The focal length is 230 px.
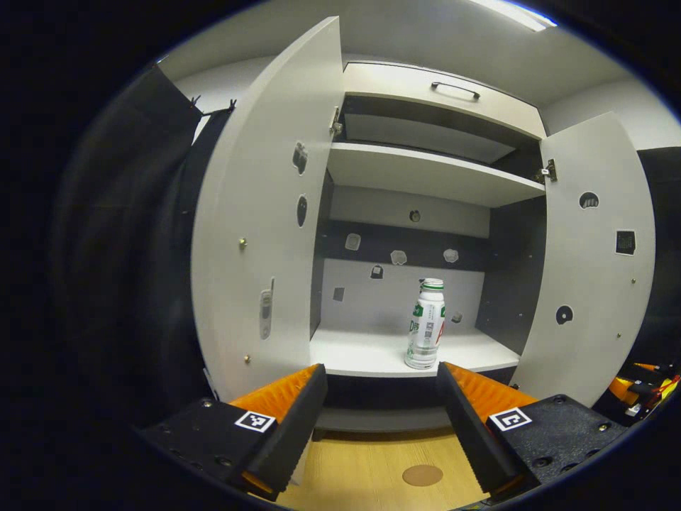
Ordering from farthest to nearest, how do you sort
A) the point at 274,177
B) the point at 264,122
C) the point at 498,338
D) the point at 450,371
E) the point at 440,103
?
the point at 498,338
the point at 440,103
the point at 274,177
the point at 264,122
the point at 450,371

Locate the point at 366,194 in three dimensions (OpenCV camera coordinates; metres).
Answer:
(0.070, -0.203, 0.635)

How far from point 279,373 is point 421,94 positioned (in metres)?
0.59

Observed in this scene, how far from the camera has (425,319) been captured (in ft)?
1.20

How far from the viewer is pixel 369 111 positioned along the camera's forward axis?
427 millimetres

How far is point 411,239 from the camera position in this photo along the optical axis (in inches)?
24.59

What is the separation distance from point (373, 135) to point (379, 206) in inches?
9.34

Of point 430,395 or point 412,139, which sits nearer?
point 430,395

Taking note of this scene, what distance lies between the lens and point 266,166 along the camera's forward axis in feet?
0.56

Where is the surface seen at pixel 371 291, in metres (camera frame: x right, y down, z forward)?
(0.087, 0.117, 0.639)

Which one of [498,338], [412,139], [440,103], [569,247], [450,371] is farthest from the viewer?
[412,139]

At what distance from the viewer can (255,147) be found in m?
0.14

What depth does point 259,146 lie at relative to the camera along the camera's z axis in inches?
5.93

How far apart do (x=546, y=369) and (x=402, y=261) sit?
0.49m

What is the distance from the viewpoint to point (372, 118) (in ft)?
1.50

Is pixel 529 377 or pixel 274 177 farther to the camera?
pixel 529 377

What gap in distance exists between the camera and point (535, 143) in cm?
32.9

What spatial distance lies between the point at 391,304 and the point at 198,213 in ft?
1.97

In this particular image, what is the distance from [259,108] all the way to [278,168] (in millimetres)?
73

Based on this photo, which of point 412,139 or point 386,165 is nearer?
point 386,165

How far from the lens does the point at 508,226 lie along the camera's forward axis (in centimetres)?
49.2

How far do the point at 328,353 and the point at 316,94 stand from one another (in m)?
0.51

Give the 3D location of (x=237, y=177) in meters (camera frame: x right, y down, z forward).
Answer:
(-0.072, -0.059, 0.135)
